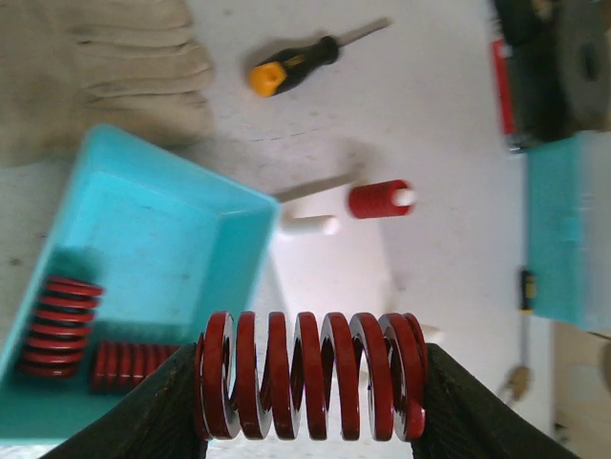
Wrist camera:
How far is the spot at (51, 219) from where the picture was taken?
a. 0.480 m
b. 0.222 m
b.
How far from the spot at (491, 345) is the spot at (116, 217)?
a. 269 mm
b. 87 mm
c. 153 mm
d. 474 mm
d.
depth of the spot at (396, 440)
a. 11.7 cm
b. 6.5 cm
b.
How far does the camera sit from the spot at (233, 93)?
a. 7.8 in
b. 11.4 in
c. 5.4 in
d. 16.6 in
b.
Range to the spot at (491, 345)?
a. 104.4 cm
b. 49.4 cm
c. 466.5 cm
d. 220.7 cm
b.
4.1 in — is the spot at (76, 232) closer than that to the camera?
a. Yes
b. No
b.
